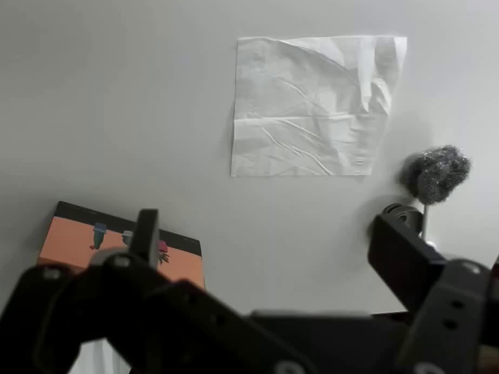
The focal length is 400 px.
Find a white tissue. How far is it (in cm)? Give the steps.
Pixel: (316, 83)
Edge pixels: (234, 106), (390, 105)
Apparent size = √((390 − 234)² + (106 − 105)²) = 156 px
True size ≈ 21.6 cm
Depth = focal length × true size / apparent size = 400 × 21.6 / 156 = 55.4 cm
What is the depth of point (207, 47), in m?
0.49
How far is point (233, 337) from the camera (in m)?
0.08
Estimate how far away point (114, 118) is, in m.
0.53
